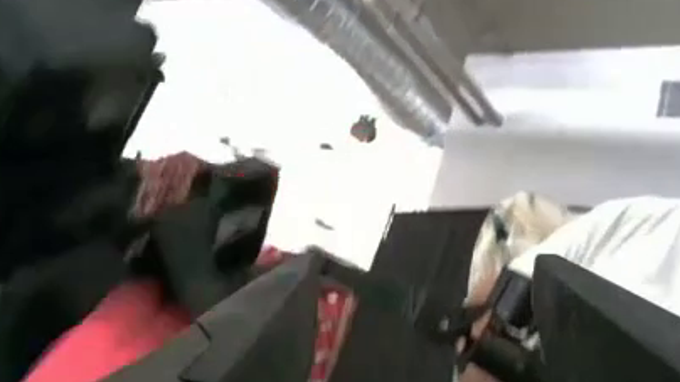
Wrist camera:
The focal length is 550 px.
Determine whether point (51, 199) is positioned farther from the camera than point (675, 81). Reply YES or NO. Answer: NO
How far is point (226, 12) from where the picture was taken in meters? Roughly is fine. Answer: ~3.8 m
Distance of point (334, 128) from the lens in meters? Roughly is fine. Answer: ~4.4 m
